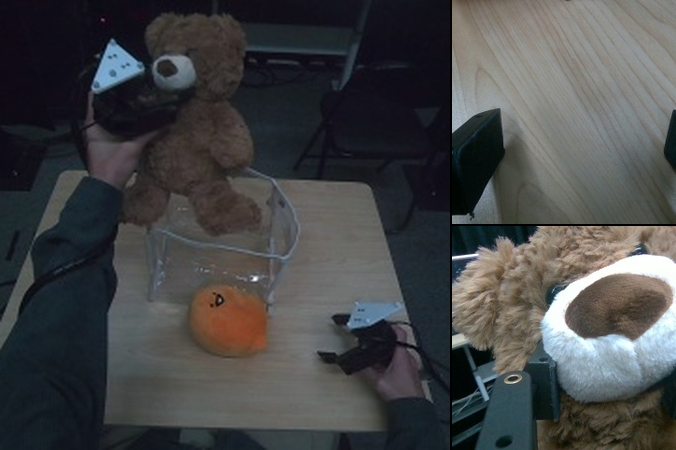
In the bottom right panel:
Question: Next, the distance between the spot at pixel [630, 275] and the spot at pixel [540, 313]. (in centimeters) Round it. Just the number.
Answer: 5

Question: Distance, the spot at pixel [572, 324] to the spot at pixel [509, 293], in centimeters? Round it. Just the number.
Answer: 6

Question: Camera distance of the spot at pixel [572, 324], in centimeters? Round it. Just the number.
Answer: 8

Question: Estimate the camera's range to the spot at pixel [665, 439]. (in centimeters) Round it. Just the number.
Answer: 8

